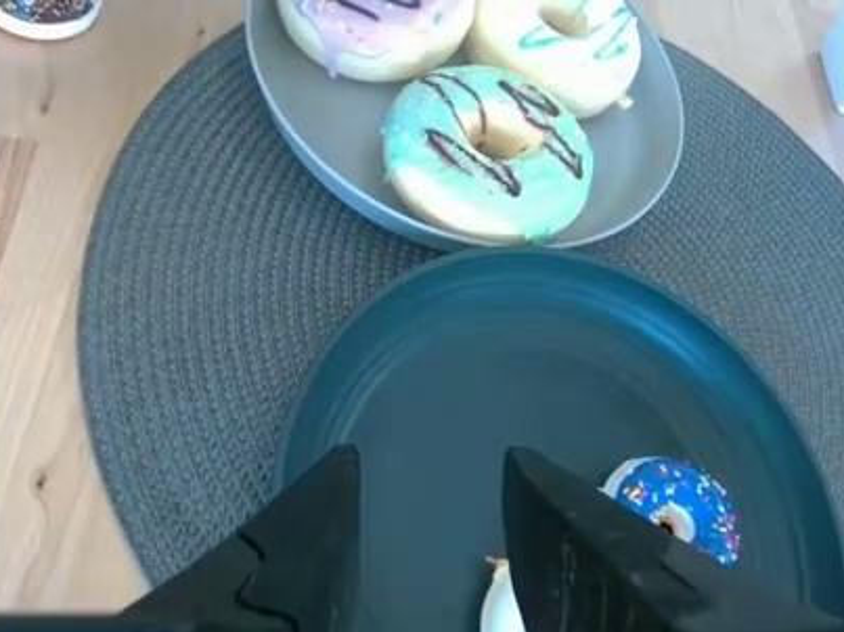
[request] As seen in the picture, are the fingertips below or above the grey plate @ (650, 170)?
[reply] Below.
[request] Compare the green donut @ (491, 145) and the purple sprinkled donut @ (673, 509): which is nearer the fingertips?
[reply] The purple sprinkled donut.
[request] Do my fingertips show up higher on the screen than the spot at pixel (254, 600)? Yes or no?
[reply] Yes.
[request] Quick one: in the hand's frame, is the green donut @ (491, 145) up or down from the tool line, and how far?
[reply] 4.8 centimeters up.
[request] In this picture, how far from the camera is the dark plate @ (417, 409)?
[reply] 24.0 centimeters.
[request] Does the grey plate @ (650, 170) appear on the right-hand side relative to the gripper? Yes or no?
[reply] Yes.
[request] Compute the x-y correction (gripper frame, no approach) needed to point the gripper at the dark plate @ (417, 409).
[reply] 0.5 centimeters right; 3.9 centimeters down.
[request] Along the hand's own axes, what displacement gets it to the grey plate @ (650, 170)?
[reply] 11.1 centimeters right; 3.6 centimeters up; 21.6 centimeters forward.
